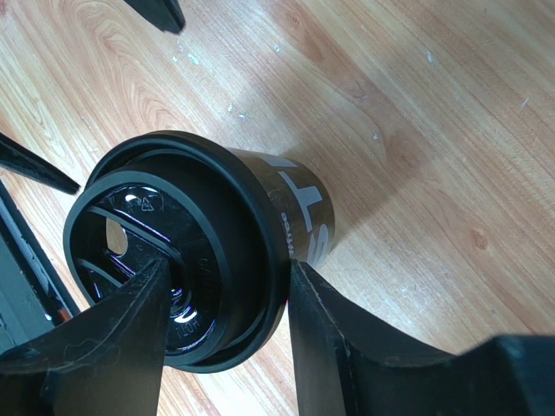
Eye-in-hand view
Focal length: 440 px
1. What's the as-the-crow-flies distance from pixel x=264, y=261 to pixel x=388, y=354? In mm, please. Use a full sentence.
distance from pixel x=264, y=261 to pixel x=388, y=354 is roughly 71 mm
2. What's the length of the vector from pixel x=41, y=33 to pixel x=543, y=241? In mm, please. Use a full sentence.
Measured in 3D, the distance from pixel x=41, y=33 to pixel x=543, y=241 is 340 mm.
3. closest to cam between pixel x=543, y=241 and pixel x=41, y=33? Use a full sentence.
Comparing how far pixel x=543, y=241 and pixel x=41, y=33 are from the camera, the nearer is pixel x=543, y=241.
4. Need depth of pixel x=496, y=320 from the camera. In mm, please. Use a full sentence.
The estimated depth of pixel x=496, y=320 from the camera is 202 mm.
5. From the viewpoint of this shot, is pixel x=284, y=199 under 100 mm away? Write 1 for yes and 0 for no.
0
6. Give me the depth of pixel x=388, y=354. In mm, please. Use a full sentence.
The estimated depth of pixel x=388, y=354 from the camera is 72 mm.
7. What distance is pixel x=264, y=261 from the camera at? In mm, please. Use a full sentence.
The photo places pixel x=264, y=261 at a depth of 139 mm.
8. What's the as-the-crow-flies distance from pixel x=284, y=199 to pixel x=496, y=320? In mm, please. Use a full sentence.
Measured in 3D, the distance from pixel x=284, y=199 to pixel x=496, y=320 is 115 mm.
